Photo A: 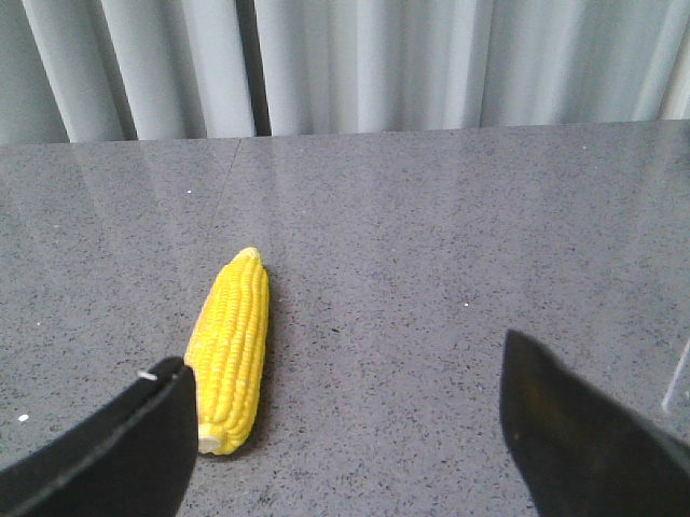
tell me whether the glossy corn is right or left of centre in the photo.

Left.

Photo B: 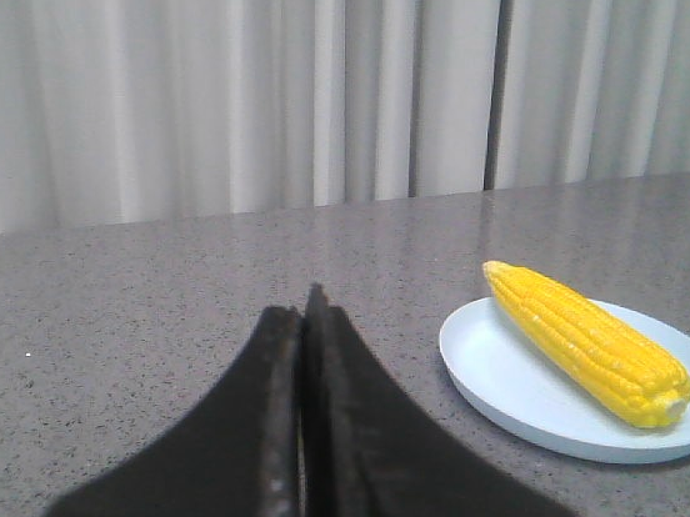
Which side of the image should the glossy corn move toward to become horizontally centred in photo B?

Left.

